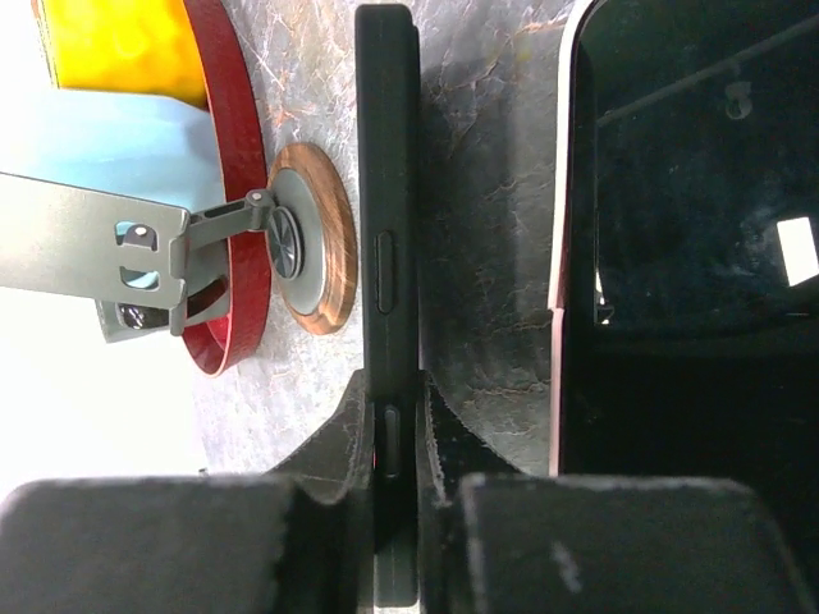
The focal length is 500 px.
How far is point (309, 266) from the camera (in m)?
0.231
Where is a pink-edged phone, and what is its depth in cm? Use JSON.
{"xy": [691, 256], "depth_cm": 8.9}
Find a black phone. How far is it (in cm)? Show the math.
Pixel: (388, 256)
Edges: (362, 305), (417, 305)
Apparent size = 417 - 362 = 55 px
Physical size: about 1.2 cm
Distance = focal length * physical size / apparent size = 500 * 1.2 / 55 = 10.9 cm
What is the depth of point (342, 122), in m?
0.203
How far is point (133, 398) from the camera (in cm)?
68.1
